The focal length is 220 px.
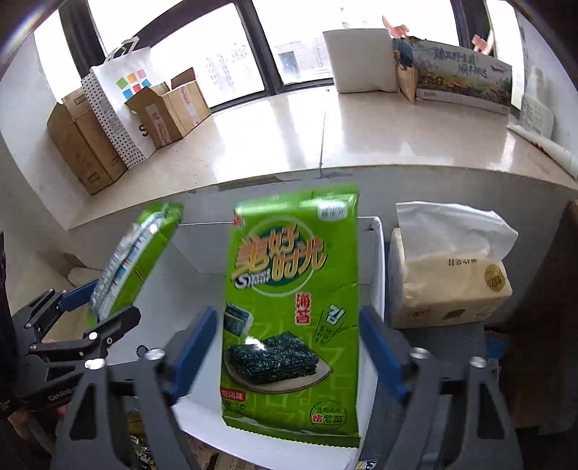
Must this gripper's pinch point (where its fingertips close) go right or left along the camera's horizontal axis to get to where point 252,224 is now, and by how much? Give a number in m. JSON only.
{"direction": "left", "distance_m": 0.020}

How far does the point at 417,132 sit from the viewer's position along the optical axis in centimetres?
25.1

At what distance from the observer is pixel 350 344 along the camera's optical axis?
0.096 m

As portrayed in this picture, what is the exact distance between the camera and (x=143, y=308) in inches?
10.00

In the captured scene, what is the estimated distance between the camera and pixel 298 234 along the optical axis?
0.117 m

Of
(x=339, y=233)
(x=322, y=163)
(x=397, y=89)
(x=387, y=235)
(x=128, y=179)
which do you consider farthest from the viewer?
(x=128, y=179)

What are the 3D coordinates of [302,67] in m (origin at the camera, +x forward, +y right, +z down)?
(0.554, 0.058, -0.605)

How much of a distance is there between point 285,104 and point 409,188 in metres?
0.412

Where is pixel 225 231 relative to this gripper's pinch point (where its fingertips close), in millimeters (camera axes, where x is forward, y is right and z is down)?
(125, -71, -59)

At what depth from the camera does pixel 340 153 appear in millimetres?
252

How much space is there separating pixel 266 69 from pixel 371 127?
0.519 meters

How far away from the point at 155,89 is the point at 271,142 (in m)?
0.636

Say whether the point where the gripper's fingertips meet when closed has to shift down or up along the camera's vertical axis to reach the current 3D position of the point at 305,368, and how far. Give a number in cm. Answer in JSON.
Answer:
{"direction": "down", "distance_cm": 2.1}

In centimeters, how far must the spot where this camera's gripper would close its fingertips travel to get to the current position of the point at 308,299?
2.7

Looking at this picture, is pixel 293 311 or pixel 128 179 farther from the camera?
pixel 128 179

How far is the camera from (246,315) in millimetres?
114

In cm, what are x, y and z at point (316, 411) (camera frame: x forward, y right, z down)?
(8.7, 1.5, 7.8)

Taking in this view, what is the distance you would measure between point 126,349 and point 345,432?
280 mm

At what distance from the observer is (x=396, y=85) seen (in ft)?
1.248

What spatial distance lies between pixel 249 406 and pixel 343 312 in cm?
7.1

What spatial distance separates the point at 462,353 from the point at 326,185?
26.3 cm

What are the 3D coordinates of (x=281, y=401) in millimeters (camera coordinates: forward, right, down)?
(93, -2, 76)

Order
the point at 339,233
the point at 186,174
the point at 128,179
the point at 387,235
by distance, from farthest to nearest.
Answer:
the point at 128,179 > the point at 186,174 > the point at 387,235 > the point at 339,233

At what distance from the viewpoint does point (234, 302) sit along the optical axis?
119mm

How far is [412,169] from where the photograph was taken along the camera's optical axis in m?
0.208

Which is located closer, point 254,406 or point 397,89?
point 254,406
